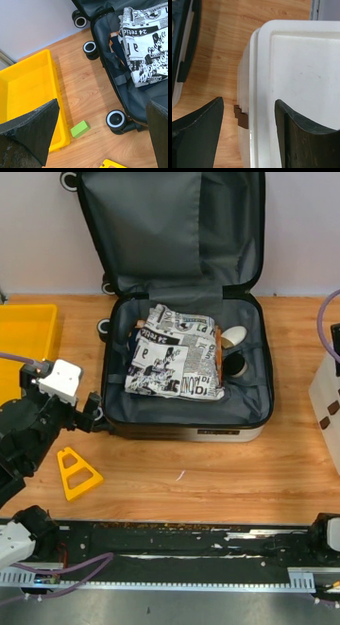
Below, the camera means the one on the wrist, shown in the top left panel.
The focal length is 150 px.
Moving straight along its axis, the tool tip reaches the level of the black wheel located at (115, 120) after 91 millimeters.
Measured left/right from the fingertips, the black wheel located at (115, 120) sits 33 millimeters to the right.
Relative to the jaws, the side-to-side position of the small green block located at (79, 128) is 66 millimeters to the left.
